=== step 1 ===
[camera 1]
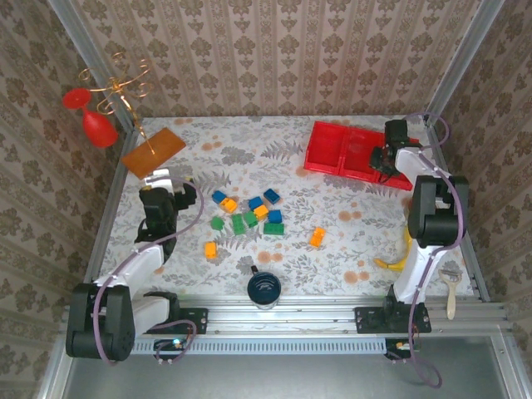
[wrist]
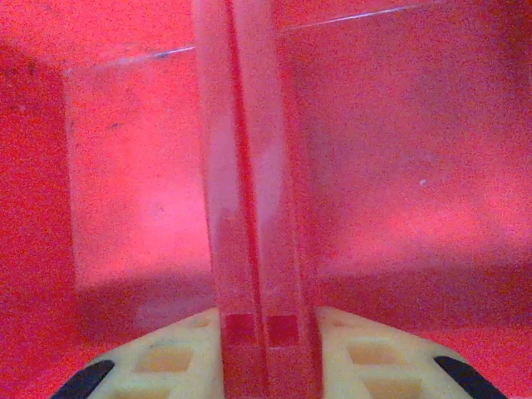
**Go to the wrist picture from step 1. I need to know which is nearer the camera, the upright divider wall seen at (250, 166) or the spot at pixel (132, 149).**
upright divider wall seen at (250, 166)

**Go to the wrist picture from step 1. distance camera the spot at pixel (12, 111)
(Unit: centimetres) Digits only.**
14.1

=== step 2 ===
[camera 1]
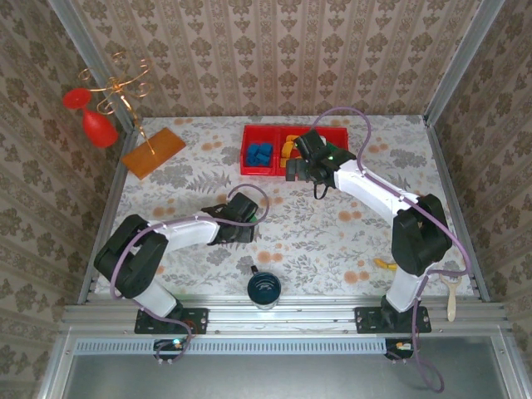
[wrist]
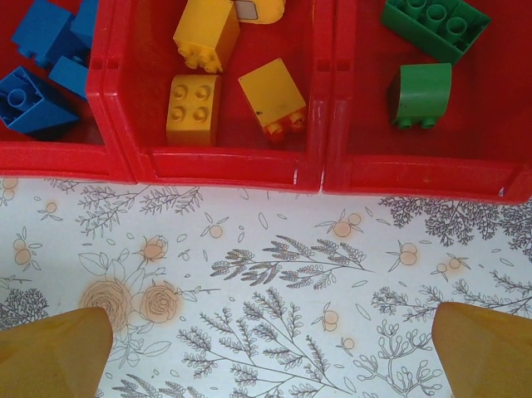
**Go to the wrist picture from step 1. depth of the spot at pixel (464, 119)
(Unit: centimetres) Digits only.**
13.8

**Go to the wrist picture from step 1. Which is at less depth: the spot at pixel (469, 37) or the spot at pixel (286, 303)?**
spot at pixel (286, 303)

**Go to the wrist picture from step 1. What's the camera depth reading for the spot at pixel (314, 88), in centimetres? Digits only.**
14.9

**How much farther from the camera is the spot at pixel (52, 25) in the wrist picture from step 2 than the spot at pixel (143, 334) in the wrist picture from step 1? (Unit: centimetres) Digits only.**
7.7

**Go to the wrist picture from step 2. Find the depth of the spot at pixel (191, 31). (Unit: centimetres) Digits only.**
22.1

